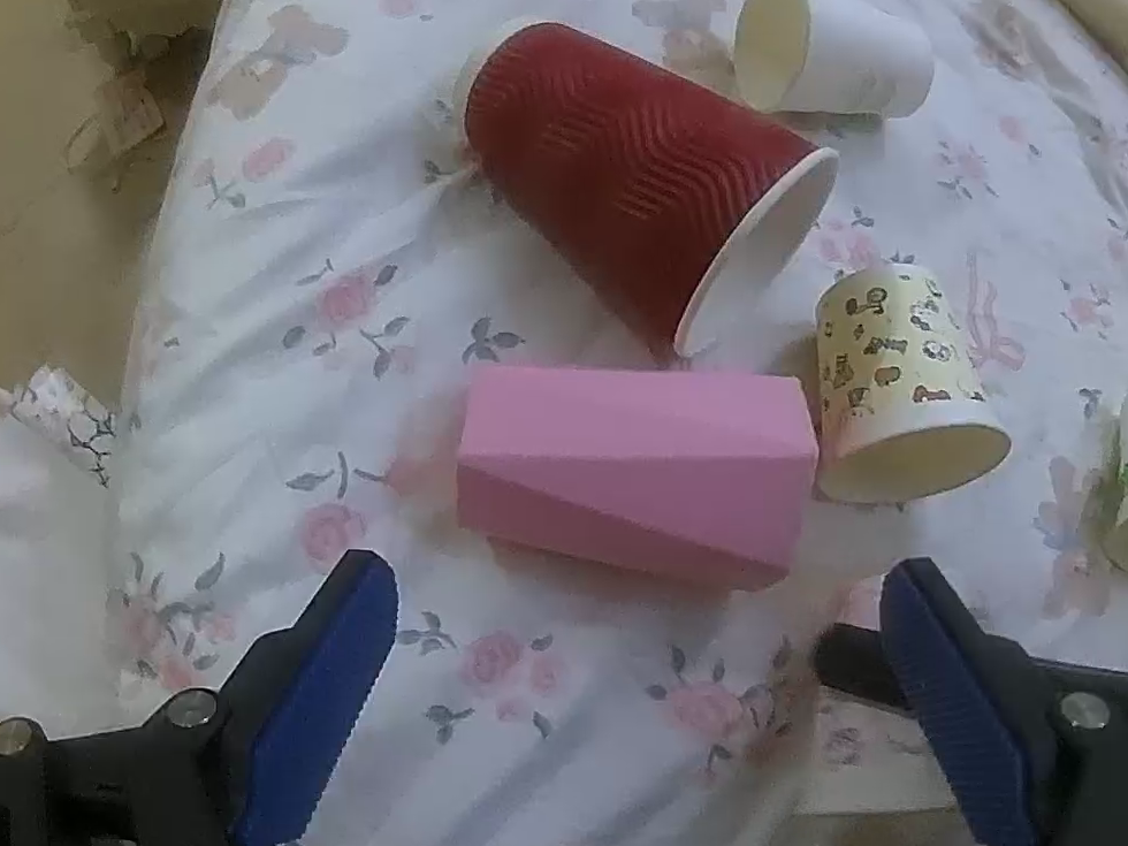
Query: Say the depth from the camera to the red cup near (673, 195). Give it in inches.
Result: 8.0 inches
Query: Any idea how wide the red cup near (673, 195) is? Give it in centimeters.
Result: 7.4 centimeters
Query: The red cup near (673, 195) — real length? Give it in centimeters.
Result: 13.8 centimeters
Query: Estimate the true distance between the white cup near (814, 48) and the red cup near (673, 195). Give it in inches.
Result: 4.8 inches
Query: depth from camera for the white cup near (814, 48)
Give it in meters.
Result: 0.267 meters
